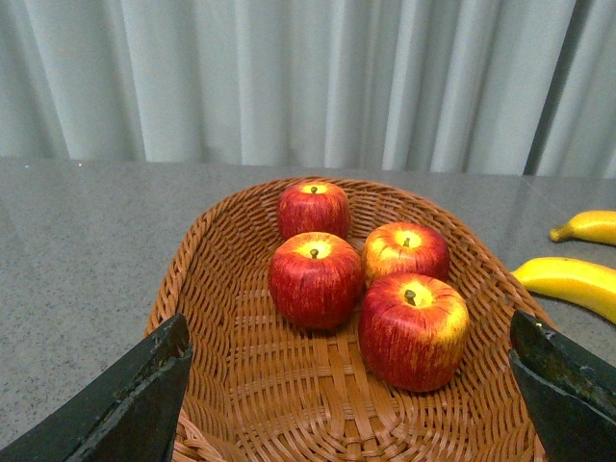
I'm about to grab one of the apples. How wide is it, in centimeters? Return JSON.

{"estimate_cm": 6.3}

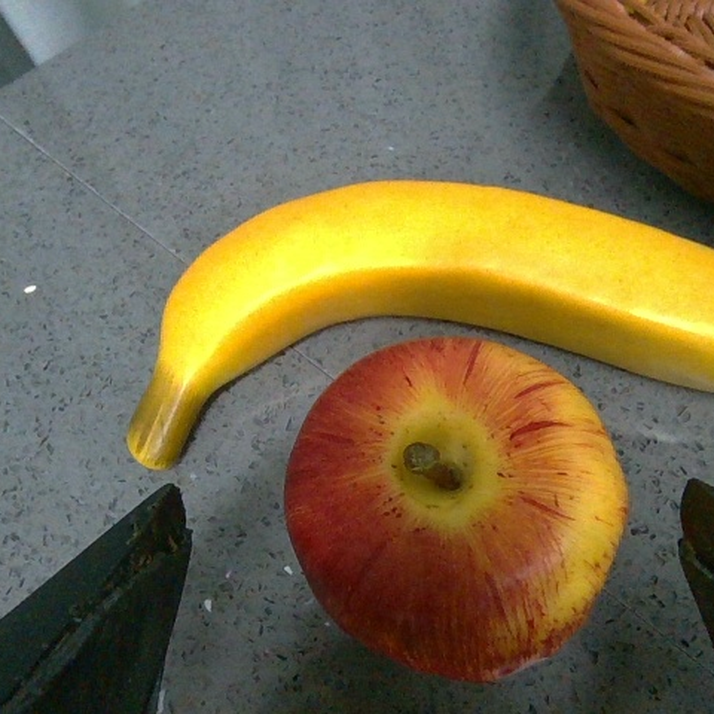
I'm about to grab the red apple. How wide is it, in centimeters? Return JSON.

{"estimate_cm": 6.0}

